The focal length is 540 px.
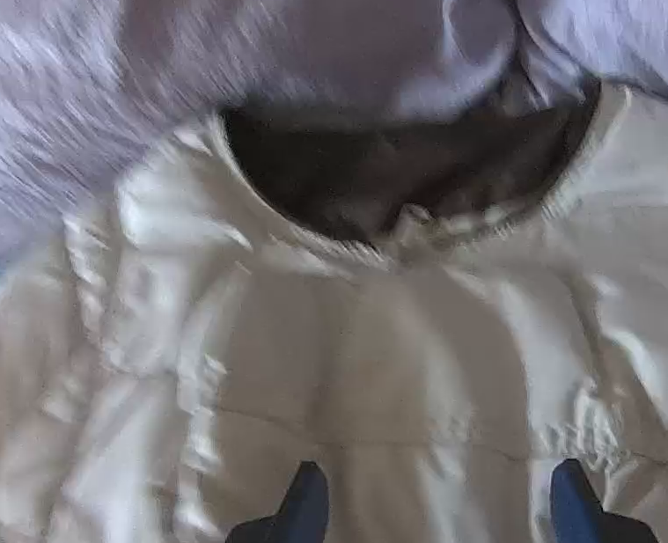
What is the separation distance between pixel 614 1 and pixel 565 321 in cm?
15.7

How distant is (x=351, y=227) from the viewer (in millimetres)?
207

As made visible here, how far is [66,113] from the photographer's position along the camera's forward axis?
0.828ft

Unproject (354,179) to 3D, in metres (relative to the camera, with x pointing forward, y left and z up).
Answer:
(0.221, -0.008, 0.038)

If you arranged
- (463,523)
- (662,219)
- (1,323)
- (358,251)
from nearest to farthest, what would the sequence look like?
1. (463,523)
2. (662,219)
3. (358,251)
4. (1,323)

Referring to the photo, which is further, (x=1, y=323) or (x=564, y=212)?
(x=1, y=323)

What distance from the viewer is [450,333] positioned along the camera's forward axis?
163mm

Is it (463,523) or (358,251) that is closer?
(463,523)

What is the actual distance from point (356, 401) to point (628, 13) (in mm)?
201

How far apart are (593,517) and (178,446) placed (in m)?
0.128

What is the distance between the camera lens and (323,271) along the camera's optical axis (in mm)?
203

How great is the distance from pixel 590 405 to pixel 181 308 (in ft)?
0.494

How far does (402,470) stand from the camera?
0.466 feet

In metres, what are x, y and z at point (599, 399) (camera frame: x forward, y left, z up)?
(0.131, -0.071, -0.034)

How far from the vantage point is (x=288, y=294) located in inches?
7.69

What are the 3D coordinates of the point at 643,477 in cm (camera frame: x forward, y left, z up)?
(11.5, -7.8, -5.2)

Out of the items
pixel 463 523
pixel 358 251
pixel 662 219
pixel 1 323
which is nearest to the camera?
pixel 463 523

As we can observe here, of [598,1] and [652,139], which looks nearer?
[652,139]

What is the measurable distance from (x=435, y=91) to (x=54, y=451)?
0.245m

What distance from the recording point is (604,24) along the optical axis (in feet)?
0.694

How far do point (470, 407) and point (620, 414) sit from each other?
0.042 m

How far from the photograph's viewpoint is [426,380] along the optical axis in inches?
6.13

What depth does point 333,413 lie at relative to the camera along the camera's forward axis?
0.166 metres
